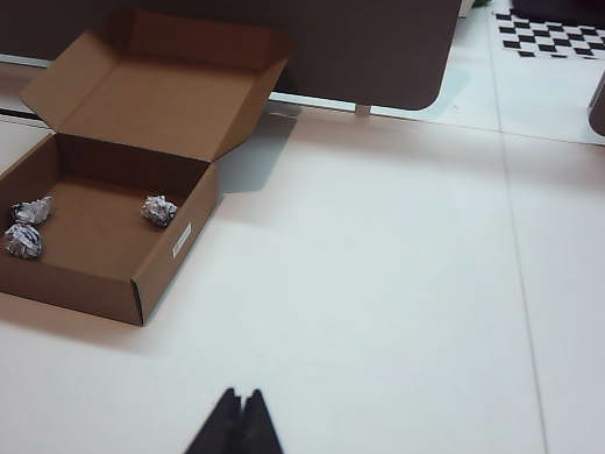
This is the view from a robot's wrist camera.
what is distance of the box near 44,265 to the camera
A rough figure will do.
The box near 44,265 sits about 47 centimetres away.
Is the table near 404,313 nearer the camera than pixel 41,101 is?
Yes
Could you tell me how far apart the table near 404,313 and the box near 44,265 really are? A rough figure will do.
~33 centimetres
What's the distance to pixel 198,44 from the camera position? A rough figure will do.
Pixel 198,44 sits about 71 centimetres away.
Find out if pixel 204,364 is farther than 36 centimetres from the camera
Yes
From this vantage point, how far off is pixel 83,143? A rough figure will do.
About 62 centimetres from the camera.
